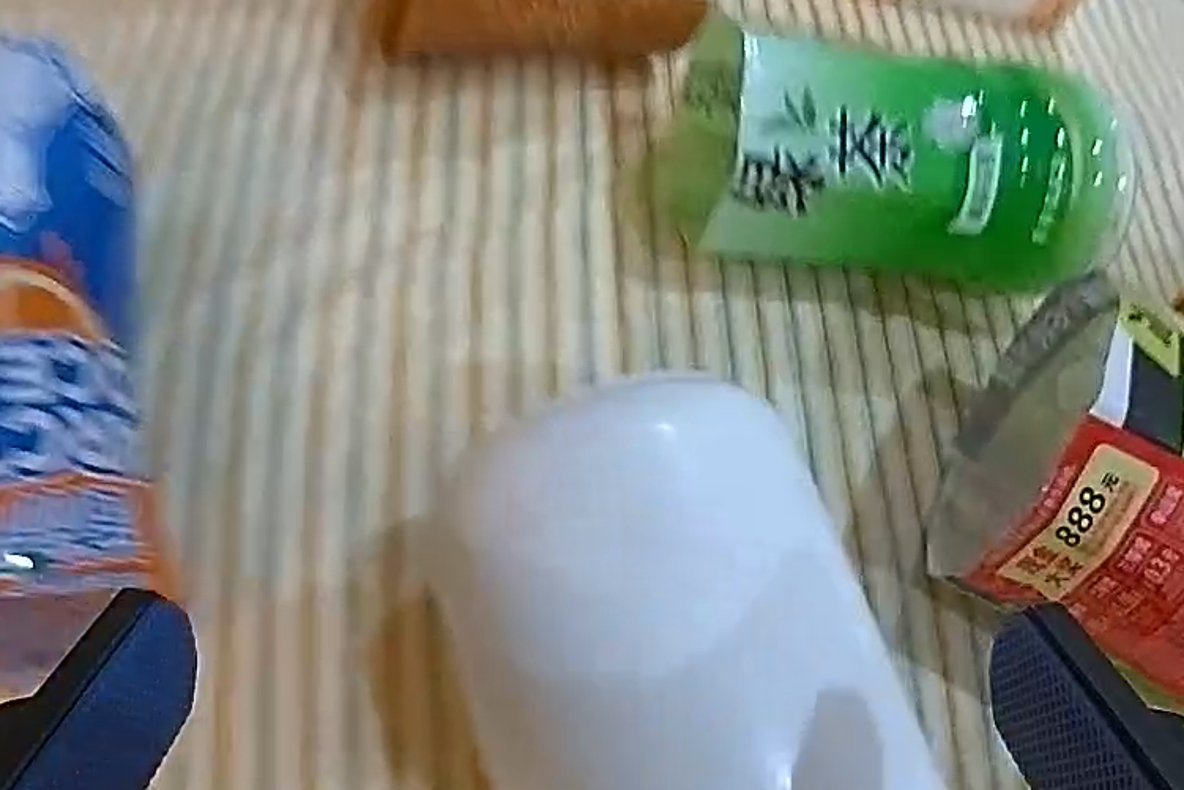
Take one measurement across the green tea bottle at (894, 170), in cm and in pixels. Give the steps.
Actual span ≈ 5.5 cm
Opposite edges: (879, 269), (913, 59)
Apparent span = sqrt((913 - 879)^2 + (269 - 59)^2) = 213 px
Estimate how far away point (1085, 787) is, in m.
0.084
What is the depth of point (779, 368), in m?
0.250
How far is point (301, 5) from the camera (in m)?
0.281
